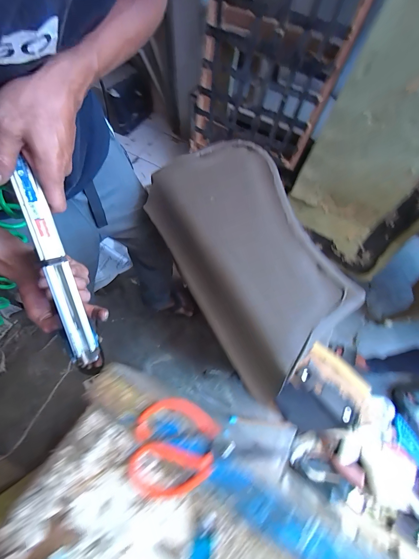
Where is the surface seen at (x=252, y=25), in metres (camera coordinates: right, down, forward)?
(0.156, -0.926, 0.837)

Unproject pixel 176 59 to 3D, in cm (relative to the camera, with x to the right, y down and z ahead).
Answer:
(-16.8, -112.5, 117.9)

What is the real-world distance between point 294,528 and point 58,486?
0.957 feet

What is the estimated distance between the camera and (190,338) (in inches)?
41.68

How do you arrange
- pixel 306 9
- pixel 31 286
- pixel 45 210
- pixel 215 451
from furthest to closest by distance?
pixel 306 9, pixel 31 286, pixel 215 451, pixel 45 210

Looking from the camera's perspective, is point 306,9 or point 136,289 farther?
point 136,289

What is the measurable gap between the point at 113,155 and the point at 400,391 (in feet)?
5.101

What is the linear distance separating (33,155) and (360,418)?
0.651 m

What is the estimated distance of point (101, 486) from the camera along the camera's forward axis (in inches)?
11.23

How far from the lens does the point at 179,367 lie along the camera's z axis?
1006 millimetres

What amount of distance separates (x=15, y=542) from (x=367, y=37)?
1.307 m

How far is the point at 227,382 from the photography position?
3.245 ft

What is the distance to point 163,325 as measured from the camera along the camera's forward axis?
106.9cm

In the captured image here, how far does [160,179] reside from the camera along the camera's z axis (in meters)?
0.537

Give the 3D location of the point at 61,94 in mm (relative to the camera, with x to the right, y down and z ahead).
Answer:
(-149, -186, 232)

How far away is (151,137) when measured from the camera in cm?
152.0

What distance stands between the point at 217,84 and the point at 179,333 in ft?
3.713

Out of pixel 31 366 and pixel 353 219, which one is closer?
pixel 31 366

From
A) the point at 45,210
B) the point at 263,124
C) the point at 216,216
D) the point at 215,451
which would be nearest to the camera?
the point at 45,210

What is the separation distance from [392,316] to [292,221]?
4.225 ft

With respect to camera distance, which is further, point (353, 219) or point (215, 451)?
point (353, 219)

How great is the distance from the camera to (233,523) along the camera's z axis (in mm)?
281

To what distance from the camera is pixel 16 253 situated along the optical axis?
339 mm
